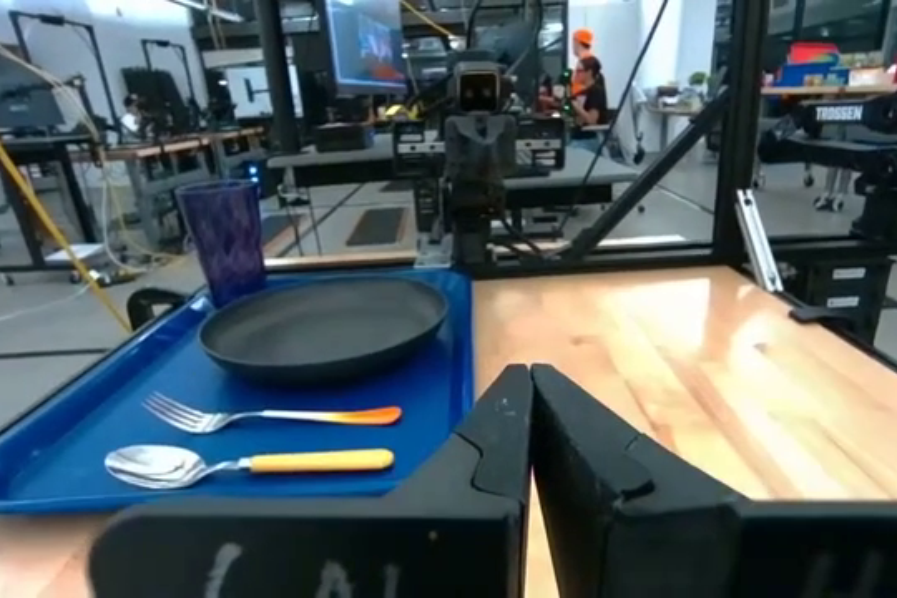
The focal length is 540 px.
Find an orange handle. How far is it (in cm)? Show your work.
Pixel: (369, 459)
Endpoints: (249, 466), (392, 458)
Span in pixels = √((392 − 249)² + (466 − 458)²) = 143 px
Real span ≈ 10.0 cm
Depth = focal length × real span ÷ span in pixels = 540 × 10.0 ÷ 143 = 37.8 cm
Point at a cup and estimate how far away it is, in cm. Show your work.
Pixel: (218, 201)
Endpoints: (197, 249), (260, 228)
Span in pixels = √((260 − 197)² + (249 − 228)²) = 66 px
Real span ≈ 7.6 cm
Depth = focal length × real span ÷ span in pixels = 540 × 7.6 ÷ 66 = 62.2 cm
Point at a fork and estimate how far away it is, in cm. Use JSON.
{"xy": [200, 422], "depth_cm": 43.9}
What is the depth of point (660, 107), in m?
5.07
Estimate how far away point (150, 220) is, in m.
4.56
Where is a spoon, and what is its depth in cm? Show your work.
Pixel: (151, 465)
Endpoints: (107, 467), (387, 467)
Span in pixels = 387 − 107 = 280 px
Real span ≈ 19.6 cm
Depth = focal length × real span ÷ span in pixels = 540 × 19.6 ÷ 280 = 37.8 cm
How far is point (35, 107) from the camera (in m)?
3.81
